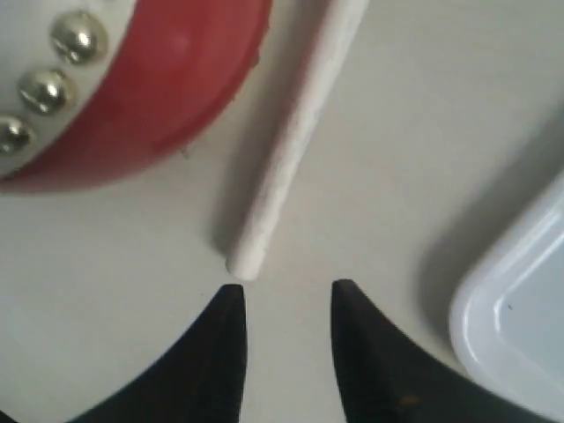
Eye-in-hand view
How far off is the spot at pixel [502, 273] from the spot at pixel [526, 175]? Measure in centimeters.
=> about 4 cm
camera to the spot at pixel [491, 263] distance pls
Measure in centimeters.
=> about 16 cm
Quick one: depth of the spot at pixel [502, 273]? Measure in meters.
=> about 0.16 m
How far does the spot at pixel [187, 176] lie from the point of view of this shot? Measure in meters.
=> about 0.19 m
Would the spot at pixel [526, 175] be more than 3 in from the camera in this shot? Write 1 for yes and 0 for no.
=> 1
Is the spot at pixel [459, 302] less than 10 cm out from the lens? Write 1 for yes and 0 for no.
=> 0
